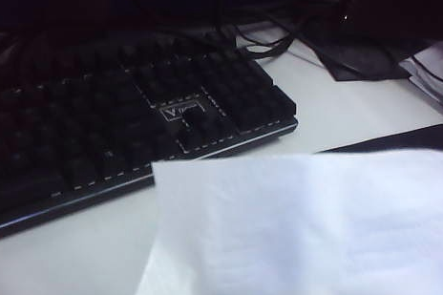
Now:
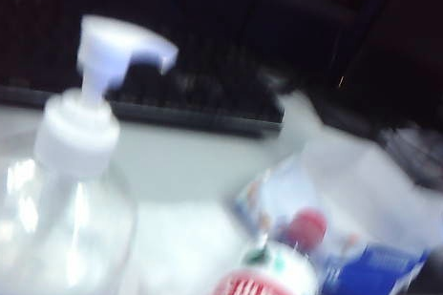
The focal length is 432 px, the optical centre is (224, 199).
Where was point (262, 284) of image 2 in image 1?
out of view
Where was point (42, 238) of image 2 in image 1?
out of view
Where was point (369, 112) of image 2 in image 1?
[382, 44]
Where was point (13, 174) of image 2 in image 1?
out of view
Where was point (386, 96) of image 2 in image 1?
[400, 22]
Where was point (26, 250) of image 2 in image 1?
out of view
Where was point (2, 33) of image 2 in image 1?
out of view
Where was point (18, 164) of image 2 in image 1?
out of view
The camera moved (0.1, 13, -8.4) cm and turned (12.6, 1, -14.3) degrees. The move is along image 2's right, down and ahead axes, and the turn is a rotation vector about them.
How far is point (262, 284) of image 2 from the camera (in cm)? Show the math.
In image 1: out of view, so can't triangulate
Estimated depth: about 25.6 cm
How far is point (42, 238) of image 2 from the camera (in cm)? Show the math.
In image 1: out of view, so can't triangulate
Estimated depth: about 17.8 cm
